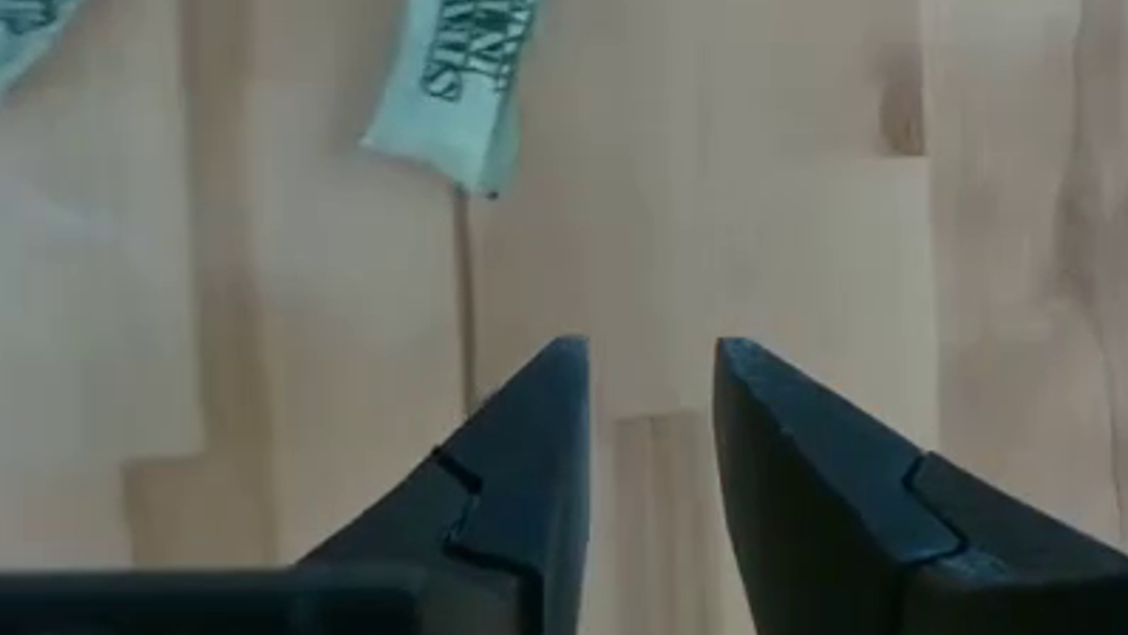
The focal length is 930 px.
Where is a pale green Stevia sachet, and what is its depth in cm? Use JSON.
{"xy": [449, 123], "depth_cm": 14.9}
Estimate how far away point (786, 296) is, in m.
0.166
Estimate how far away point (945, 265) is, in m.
0.170
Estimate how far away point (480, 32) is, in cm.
14.9
